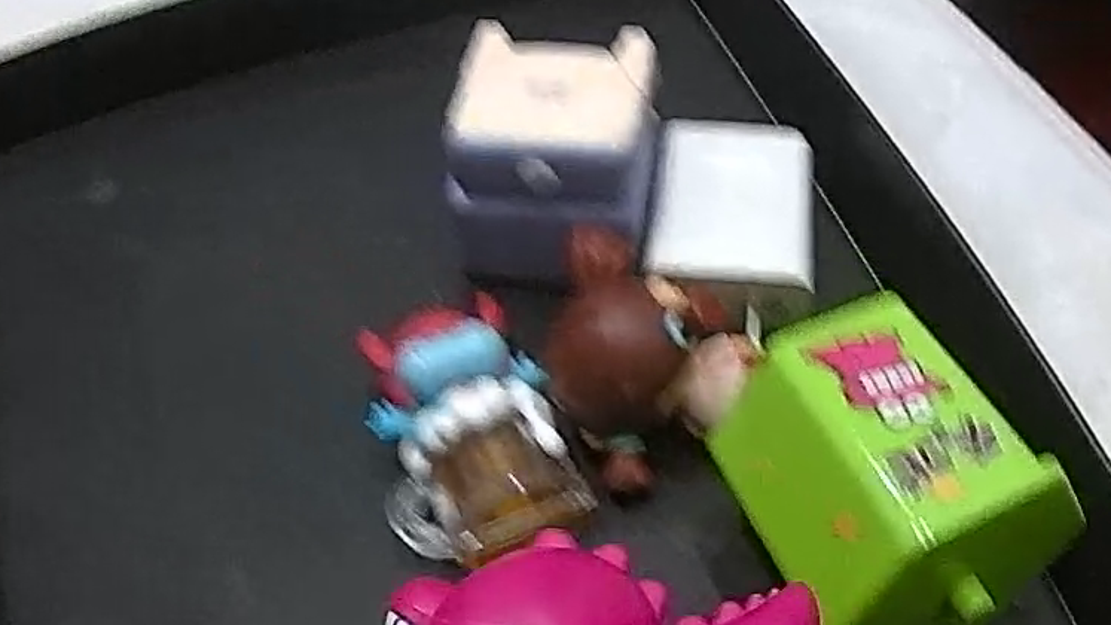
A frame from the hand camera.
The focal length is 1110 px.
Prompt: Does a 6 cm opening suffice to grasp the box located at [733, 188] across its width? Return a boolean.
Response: true

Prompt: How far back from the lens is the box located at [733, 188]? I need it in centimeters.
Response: about 22.2 cm

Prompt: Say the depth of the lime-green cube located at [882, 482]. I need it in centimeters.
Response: about 15.4 cm

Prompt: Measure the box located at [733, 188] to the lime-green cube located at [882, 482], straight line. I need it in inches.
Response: about 3.5 in

